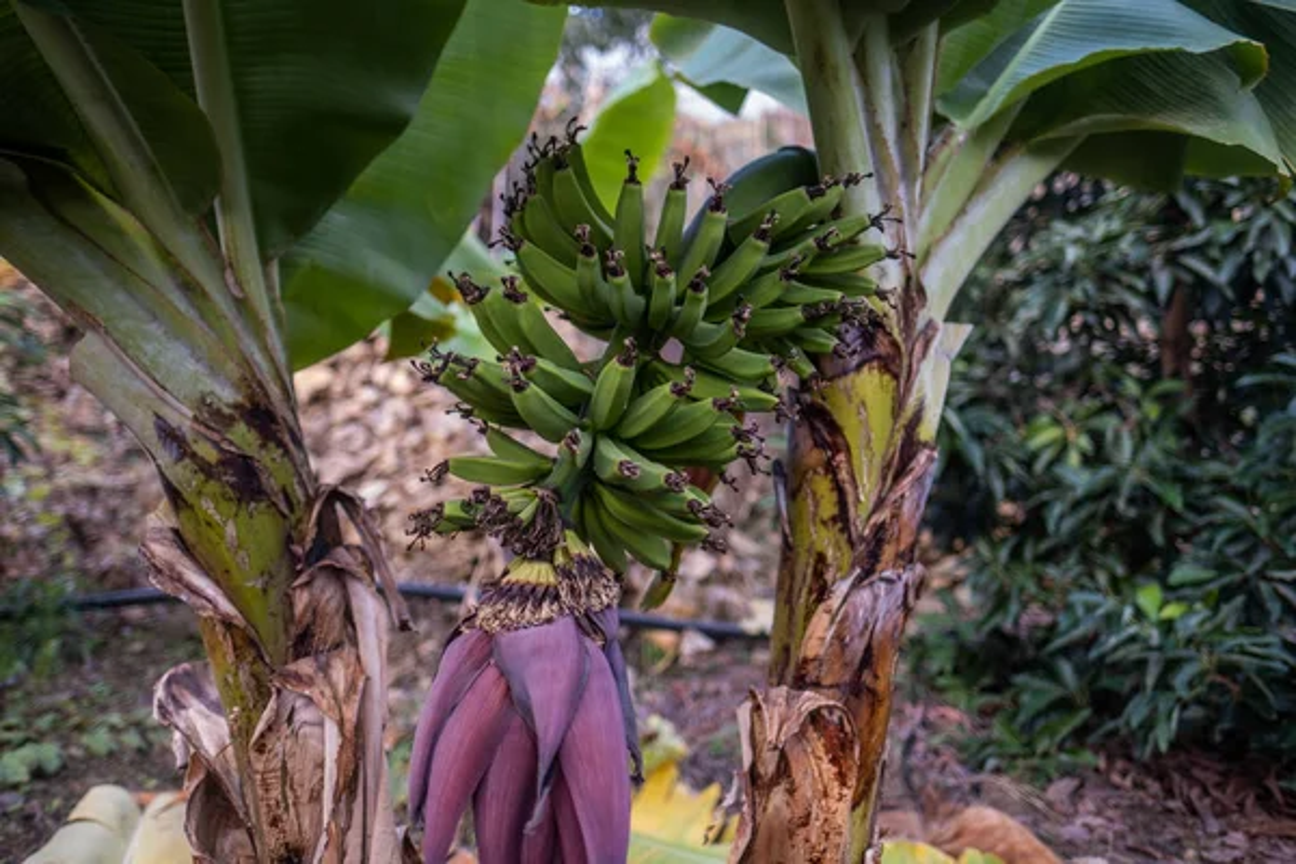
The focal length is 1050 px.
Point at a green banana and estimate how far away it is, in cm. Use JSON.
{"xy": [631, 221], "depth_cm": 89.8}
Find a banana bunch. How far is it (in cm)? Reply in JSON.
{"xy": [657, 351], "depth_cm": 91.0}
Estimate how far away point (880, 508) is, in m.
0.95
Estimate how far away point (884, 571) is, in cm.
93.7
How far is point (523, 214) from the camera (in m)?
0.93
